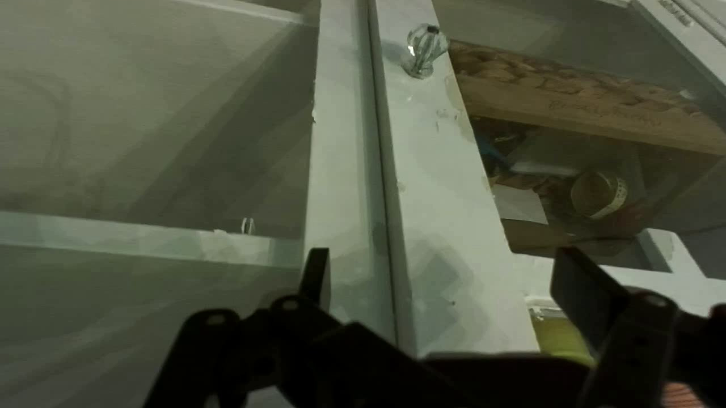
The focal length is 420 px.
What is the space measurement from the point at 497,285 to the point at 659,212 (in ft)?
1.305

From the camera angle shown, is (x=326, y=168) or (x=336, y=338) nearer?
(x=336, y=338)

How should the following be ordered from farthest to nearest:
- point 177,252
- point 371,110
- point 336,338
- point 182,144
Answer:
point 182,144 → point 371,110 → point 177,252 → point 336,338

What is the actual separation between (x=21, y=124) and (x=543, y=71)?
21.41 inches

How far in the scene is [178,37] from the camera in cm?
39.3

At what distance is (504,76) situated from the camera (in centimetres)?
36.5

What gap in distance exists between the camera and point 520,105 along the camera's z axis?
1.136ft

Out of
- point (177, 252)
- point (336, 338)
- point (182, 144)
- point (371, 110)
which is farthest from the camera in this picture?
point (182, 144)

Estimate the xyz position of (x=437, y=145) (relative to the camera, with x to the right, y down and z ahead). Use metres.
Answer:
(0.042, -0.036, 0.245)

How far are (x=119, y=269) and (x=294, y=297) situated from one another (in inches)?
5.84

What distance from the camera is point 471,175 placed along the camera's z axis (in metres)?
0.235

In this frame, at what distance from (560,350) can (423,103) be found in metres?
0.173

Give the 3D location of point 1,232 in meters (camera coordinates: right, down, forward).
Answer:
(-0.178, 0.013, 0.204)

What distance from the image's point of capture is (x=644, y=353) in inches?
3.45

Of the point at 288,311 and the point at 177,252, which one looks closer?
the point at 288,311

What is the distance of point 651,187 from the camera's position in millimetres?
472

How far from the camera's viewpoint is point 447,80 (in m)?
0.293

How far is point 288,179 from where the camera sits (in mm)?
538

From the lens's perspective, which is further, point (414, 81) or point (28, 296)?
point (414, 81)

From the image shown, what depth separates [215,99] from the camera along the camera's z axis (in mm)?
446

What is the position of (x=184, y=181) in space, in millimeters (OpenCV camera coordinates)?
(-229, -33, 525)

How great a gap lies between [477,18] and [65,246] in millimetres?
646

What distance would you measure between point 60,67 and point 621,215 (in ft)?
2.060
